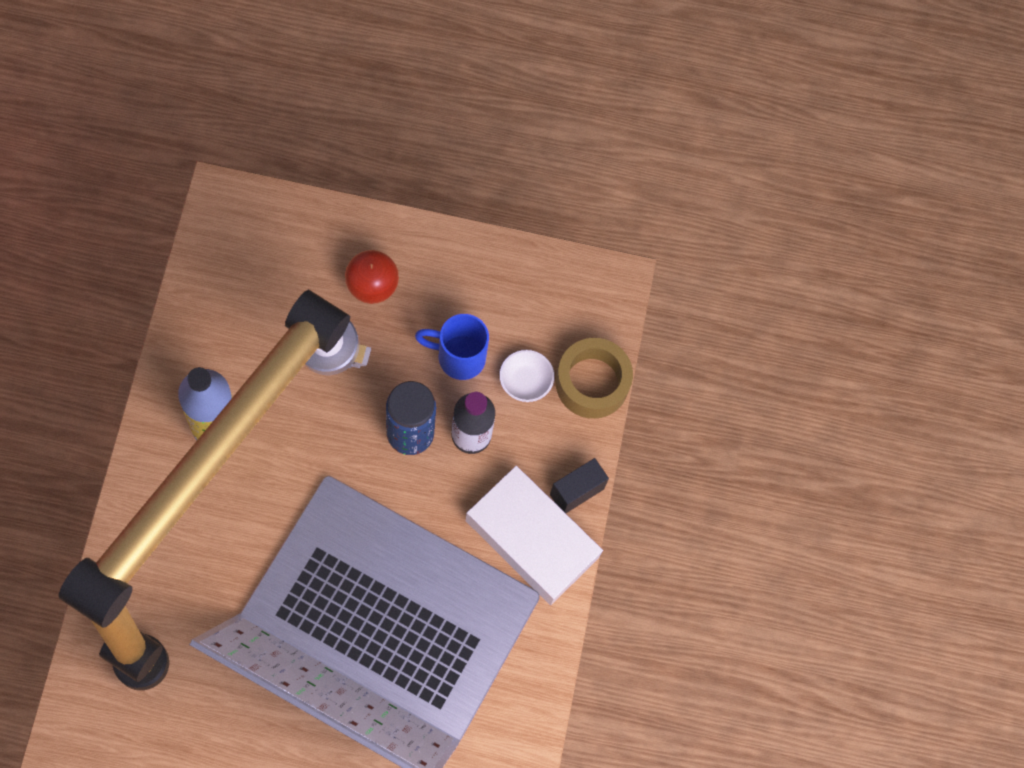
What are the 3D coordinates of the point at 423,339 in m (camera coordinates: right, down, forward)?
(-0.128, -0.064, 2.473)

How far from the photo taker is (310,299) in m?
2.099

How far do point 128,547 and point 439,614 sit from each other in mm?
570

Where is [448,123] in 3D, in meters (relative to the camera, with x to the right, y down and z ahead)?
(-0.126, -0.516, 3.388)

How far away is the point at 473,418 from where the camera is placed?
2.340 meters

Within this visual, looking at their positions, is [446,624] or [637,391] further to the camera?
[637,391]

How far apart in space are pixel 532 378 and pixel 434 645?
41.8 cm

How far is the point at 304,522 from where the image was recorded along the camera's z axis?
7.887 ft

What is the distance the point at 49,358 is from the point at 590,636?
1.127 m

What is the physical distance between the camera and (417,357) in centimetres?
250.3

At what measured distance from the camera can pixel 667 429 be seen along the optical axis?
10.561 feet

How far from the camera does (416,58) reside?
3428 millimetres

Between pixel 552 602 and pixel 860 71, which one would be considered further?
pixel 860 71

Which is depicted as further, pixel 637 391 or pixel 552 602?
pixel 637 391

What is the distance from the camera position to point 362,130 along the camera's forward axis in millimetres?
3371

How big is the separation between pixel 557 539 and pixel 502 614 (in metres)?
0.130

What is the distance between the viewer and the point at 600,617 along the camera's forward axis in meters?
3.099
